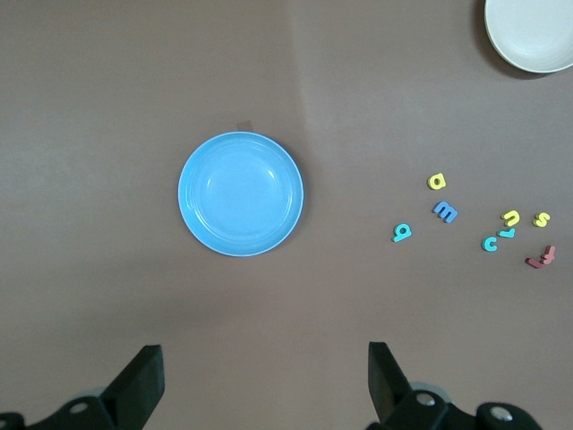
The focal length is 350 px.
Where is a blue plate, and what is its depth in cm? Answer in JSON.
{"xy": [242, 194], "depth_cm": 57.0}
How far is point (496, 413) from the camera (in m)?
0.095
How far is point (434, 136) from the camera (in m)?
0.575
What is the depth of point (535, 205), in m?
0.594
